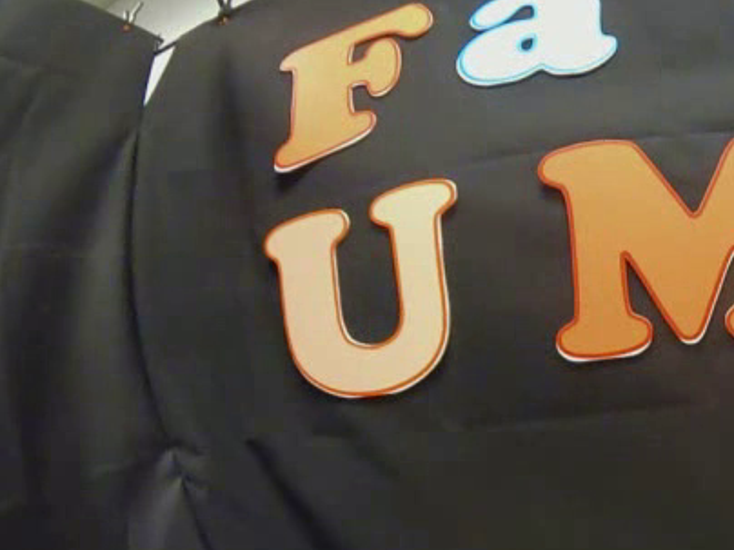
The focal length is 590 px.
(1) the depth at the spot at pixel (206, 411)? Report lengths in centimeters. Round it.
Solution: I'd say 91 centimeters.
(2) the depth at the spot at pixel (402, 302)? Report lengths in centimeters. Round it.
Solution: I'd say 76 centimeters.
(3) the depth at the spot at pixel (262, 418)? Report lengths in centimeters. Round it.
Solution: I'd say 86 centimeters.
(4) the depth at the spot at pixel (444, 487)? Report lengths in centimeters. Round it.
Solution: I'd say 69 centimeters.
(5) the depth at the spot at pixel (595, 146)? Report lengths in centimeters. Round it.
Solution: I'd say 69 centimeters.
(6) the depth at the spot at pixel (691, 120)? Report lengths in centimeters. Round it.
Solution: I'd say 65 centimeters.
